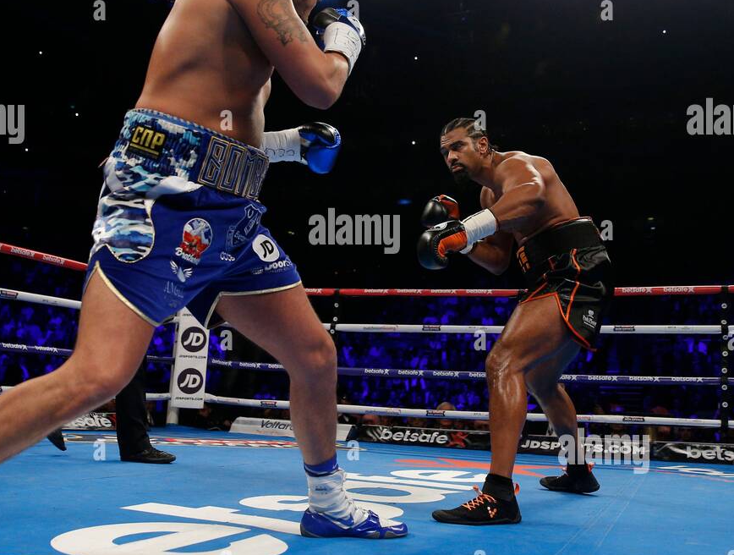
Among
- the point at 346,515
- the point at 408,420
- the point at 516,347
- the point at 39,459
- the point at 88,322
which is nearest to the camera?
the point at 88,322

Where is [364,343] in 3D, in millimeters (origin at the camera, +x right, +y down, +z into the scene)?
(-36, 996, 10574)

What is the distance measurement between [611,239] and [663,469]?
6.80 m

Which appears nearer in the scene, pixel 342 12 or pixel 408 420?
pixel 342 12

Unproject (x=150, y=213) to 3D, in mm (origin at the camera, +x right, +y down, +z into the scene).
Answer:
(-431, -127, 1393)

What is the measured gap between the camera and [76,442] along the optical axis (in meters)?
3.86

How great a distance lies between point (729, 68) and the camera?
9.50m

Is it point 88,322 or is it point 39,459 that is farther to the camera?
point 39,459

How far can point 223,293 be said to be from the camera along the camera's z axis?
1.67 metres

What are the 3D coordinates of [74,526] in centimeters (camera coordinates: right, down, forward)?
(-69, 59, 165)

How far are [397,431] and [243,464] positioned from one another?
6.57 ft

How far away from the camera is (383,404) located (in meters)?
9.59

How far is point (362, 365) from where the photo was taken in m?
9.94

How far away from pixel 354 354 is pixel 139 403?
712 centimetres

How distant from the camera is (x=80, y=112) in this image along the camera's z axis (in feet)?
36.4

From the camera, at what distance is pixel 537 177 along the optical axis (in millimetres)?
2584

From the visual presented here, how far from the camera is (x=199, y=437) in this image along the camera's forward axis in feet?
15.2

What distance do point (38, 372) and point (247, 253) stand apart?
793 centimetres

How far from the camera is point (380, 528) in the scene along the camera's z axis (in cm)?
177

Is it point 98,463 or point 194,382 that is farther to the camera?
point 194,382

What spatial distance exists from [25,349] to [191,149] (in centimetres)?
295

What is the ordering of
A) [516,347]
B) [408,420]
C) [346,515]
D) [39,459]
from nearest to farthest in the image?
[346,515]
[516,347]
[39,459]
[408,420]

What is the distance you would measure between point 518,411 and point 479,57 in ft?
29.7
